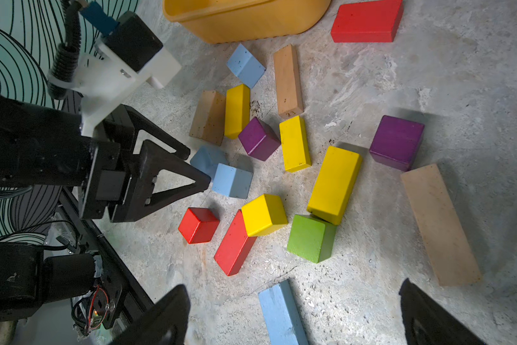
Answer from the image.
**The yellow tray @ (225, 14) or the long blue brick @ (281, 314) — which is the hand nearer to?**
The long blue brick

**would 50 cm of forward travel leave the gripper short of the blue cube @ (245, 65)**
No

**How far is it from the fingertips to the red wooden block @ (367, 22) in cm?**
22.5 cm

